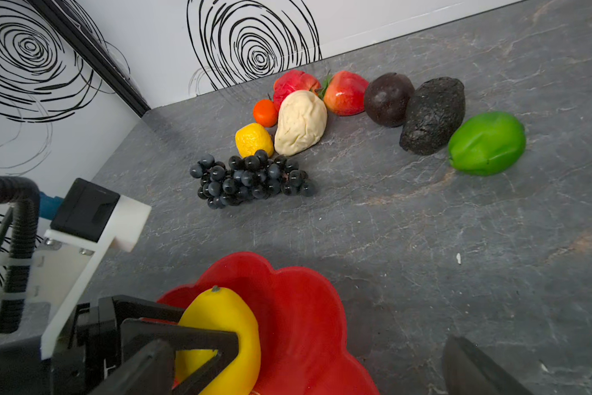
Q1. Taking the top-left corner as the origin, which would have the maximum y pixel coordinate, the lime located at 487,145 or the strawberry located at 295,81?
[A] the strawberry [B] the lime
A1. B

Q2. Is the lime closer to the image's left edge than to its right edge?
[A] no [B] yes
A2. A

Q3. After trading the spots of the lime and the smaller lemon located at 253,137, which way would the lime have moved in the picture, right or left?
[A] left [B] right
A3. A

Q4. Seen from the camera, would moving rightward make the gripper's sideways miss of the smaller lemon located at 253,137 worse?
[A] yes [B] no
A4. A

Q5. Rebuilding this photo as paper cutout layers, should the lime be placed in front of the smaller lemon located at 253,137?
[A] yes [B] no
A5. A

